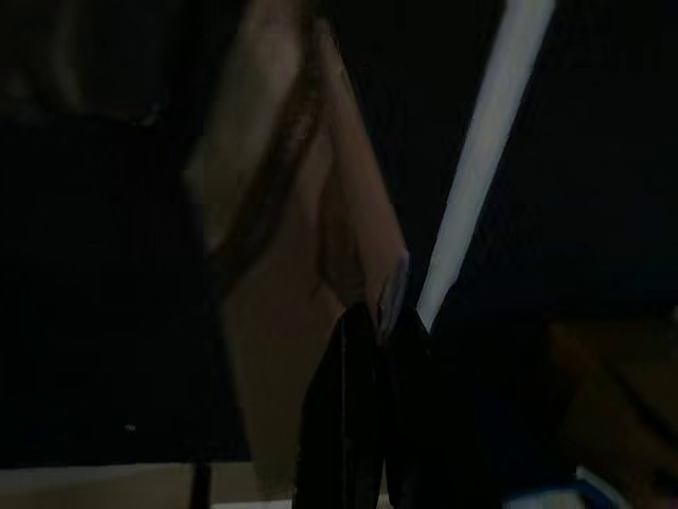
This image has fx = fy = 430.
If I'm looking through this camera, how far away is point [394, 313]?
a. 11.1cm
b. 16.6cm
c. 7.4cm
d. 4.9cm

c. 7.4cm

